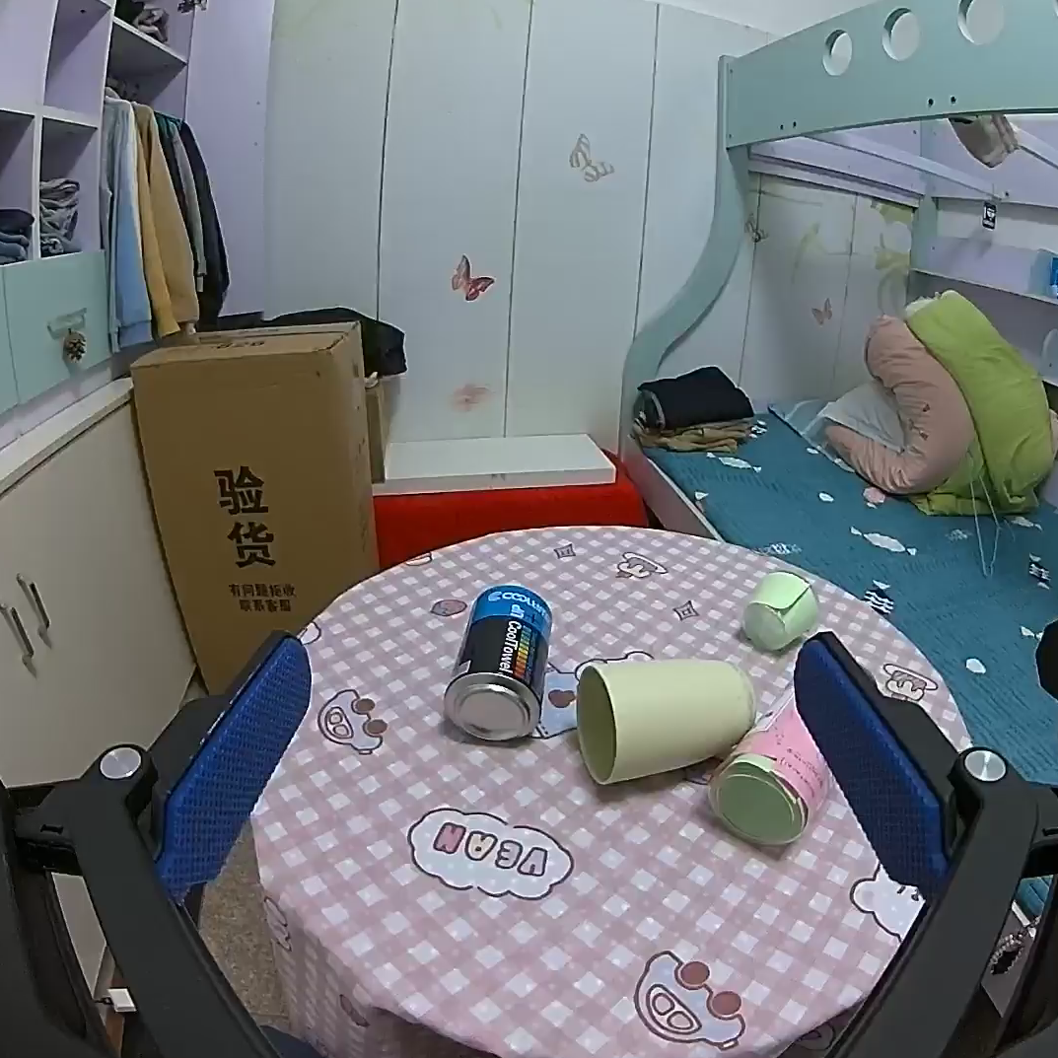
Would a gripper moving from the pale yellow cup located at (666, 714) to the blue-and-black can located at (496, 687) need to go rightward in the frame?
no
If the robot grabbed at the view's centre and missed the cardboard box located at (249, 420), on which side of the cardboard box located at (249, 420) did that attempt land, right or left?
right
Would a gripper entering from the right border of the photo reach the cardboard box located at (249, 420) sooner than one entering from the left border?
no
To check whether a tray fits between them, you run a ruler from the pale yellow cup located at (666, 714) toward the blue-and-black can located at (496, 687). Which way in the picture does it point, right or left?
left
